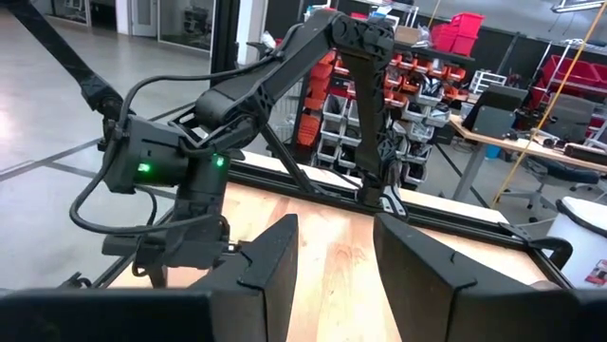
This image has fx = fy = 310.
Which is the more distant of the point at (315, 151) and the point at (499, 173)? The point at (499, 173)
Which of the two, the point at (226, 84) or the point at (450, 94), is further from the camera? The point at (450, 94)
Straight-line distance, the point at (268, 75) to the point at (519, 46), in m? 4.79 meters
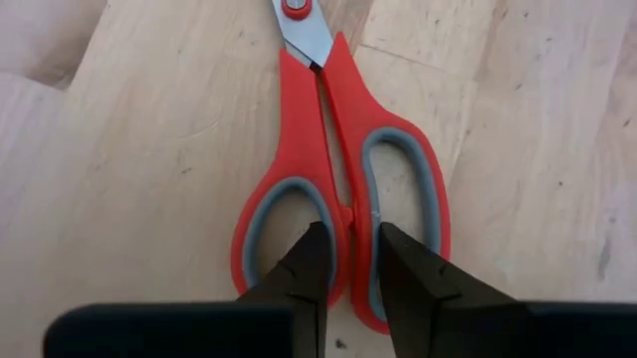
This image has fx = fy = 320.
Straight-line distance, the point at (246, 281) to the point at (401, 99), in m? 0.07 meters
